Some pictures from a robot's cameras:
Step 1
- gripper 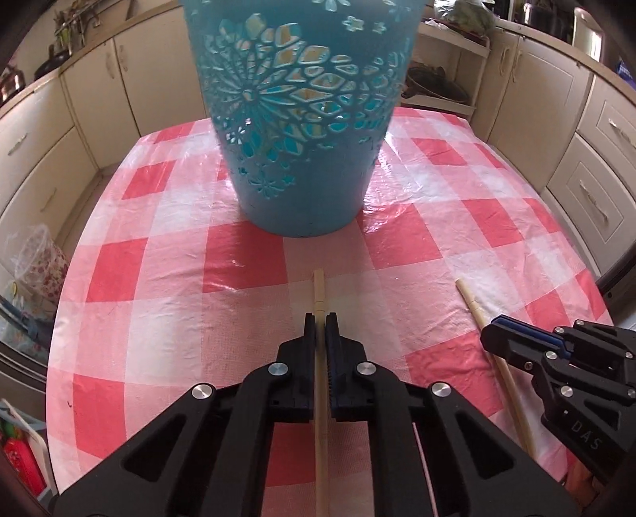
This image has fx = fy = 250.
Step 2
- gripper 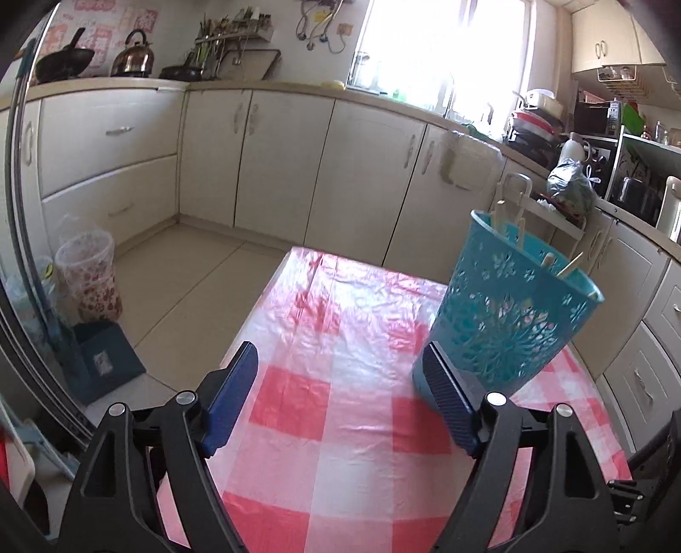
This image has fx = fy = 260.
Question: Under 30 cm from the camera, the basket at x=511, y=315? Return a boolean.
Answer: True

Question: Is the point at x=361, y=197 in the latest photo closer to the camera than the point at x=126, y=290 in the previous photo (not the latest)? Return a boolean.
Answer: False

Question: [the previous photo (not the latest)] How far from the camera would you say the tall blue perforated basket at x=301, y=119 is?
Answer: 9.2 cm.

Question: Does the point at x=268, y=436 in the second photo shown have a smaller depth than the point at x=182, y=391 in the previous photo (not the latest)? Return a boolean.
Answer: False

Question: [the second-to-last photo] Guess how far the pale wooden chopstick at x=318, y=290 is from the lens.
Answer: 14.5 cm.

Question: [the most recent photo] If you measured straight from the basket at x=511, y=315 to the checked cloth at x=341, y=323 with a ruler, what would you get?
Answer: 17.6 cm.

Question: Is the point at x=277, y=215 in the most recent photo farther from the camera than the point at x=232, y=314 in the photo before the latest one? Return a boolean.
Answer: True

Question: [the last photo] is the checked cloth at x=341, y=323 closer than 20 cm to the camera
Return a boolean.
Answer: False

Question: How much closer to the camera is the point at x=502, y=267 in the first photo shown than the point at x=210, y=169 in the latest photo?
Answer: 92.4 cm.

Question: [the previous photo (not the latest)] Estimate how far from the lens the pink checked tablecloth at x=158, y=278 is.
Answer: 14.3 cm.

